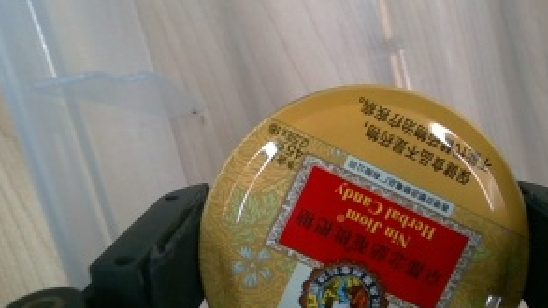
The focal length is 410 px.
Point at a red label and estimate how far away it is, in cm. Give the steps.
Position in the image: (348, 224)
Opposite edges: (296, 204), (451, 275)
Size in pixels = sqrt((451 - 296)^2 + (275 - 204)^2) = 170 px
Actual size ≈ 3.4 cm
Depth = focal length * actual size / size in pixels = 410 * 3.4 / 170 = 8.2 cm
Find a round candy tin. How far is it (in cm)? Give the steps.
Position in the image: (365, 252)
Opposite edges: (201, 242), (526, 242)
Size in pixels = 526 - 201 = 325 px
Actual size ≈ 6.6 cm
Depth = focal length * actual size / size in pixels = 410 * 6.6 / 325 = 8.3 cm
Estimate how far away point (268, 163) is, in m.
0.079
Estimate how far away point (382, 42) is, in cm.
17.8
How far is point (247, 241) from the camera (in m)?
0.081
